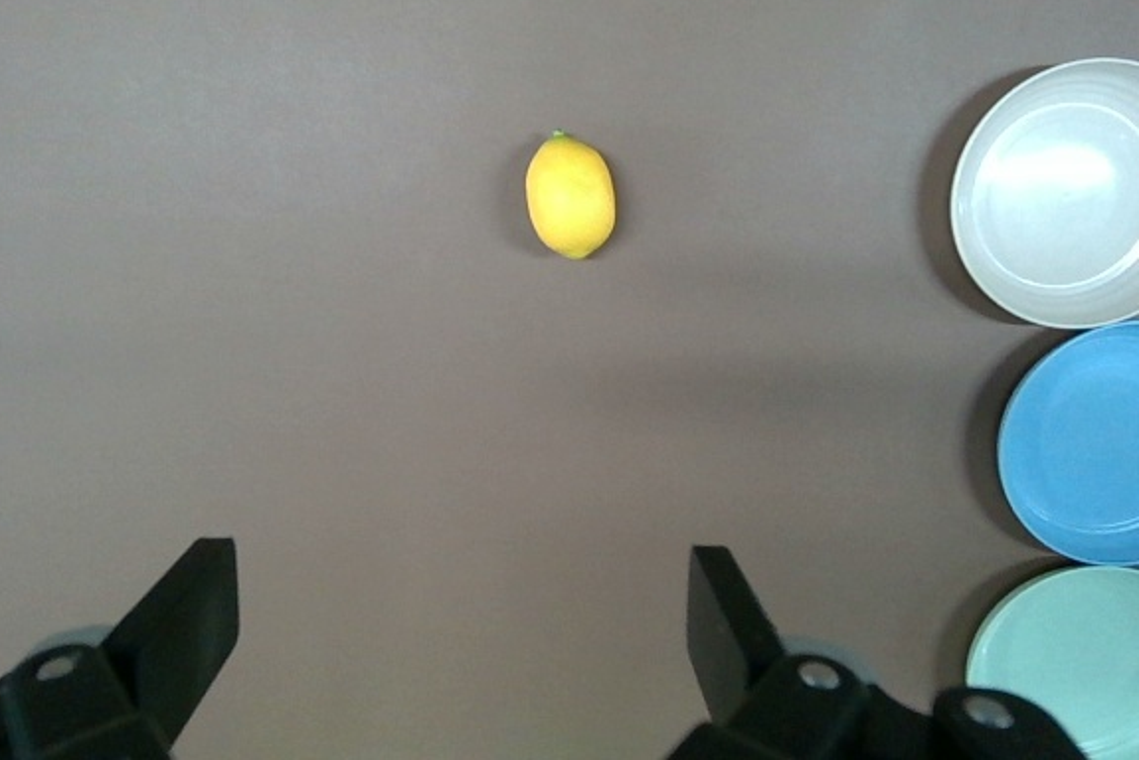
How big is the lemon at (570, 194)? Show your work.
True size ≈ 8.6 cm
Edges: (570, 137), (570, 258)
Size in the image = 258 − 137 = 121 px
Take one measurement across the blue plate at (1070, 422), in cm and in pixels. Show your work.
True size ≈ 17.6 cm
Edges: (1068, 341), (1068, 557)
Size in the image = 557 − 341 = 216 px
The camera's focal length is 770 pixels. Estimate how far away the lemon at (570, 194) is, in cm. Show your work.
Distance from the camera = focal length × true size / size in the image = 770 × 8.6 / 121 = 54.7 cm
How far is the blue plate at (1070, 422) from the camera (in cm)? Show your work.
Distance from the camera = focal length × true size / size in the image = 770 × 17.6 / 216 = 62.7 cm
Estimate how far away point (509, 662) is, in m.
0.649
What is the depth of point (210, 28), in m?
0.575
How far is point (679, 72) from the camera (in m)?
0.573
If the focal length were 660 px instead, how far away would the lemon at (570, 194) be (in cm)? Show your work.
Distance from the camera = focal length × true size / size in the image = 660 × 8.6 / 121 = 46.9 cm
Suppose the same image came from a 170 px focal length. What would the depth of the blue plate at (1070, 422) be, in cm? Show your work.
Distance from the camera = focal length × true size / size in the image = 170 × 17.6 / 216 = 13.9 cm
